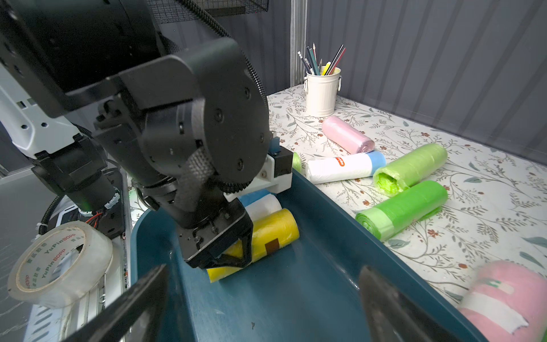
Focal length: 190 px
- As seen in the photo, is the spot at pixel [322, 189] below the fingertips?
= no
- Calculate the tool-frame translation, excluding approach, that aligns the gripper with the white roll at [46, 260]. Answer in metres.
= left 0.326, then down 0.154
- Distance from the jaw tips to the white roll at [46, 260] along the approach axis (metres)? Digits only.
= 0.131
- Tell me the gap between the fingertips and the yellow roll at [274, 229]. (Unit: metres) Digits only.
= 0.168
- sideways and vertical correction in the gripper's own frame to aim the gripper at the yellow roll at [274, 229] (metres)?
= right 0.011, then down 0.099
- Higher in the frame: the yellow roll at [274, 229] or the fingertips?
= the yellow roll at [274, 229]
